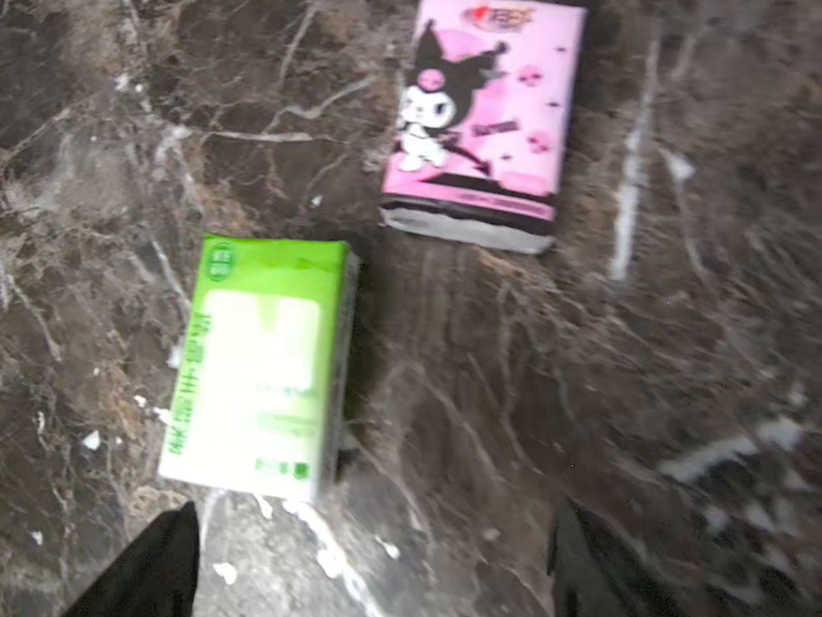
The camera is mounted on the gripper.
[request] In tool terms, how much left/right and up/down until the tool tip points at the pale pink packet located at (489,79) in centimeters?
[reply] right by 3.7 centimetres / up by 6.2 centimetres
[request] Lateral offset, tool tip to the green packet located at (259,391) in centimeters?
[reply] left by 3.3 centimetres
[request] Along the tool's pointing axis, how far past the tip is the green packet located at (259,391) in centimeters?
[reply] about 5.1 centimetres
